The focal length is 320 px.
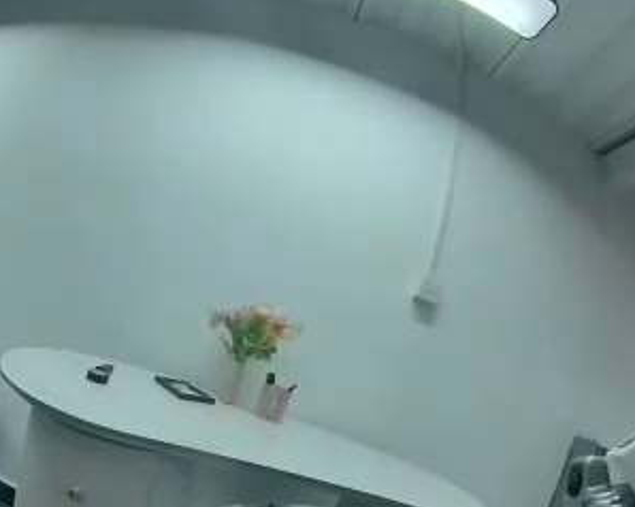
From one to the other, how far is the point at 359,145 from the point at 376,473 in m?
1.187

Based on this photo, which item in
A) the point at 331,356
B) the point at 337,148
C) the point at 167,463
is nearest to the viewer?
the point at 167,463

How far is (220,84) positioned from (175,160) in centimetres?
41.1

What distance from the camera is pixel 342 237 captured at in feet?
4.036

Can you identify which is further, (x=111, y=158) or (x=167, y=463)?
(x=111, y=158)

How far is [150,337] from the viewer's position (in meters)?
0.983

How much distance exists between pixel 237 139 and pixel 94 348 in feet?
3.122

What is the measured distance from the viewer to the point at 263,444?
603 mm

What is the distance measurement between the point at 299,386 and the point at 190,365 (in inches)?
15.27

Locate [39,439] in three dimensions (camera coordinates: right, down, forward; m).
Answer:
(-0.526, 0.324, 0.401)

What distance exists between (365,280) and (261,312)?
1.494ft

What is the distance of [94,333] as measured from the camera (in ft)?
3.110

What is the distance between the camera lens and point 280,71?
4.613 ft

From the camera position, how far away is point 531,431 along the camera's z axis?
1.211m

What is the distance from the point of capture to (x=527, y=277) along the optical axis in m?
1.382

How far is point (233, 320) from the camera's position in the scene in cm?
92.6

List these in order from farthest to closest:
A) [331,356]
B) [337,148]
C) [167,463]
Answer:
[337,148]
[331,356]
[167,463]

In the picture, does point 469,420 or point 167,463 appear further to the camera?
point 469,420

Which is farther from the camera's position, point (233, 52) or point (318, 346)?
point (233, 52)

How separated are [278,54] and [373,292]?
1138 mm

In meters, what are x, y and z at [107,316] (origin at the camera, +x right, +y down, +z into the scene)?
(-0.733, 0.189, 0.975)

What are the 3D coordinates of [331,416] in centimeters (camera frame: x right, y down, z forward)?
(6.2, 56.7, 104.2)

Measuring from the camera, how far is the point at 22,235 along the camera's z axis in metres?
0.999
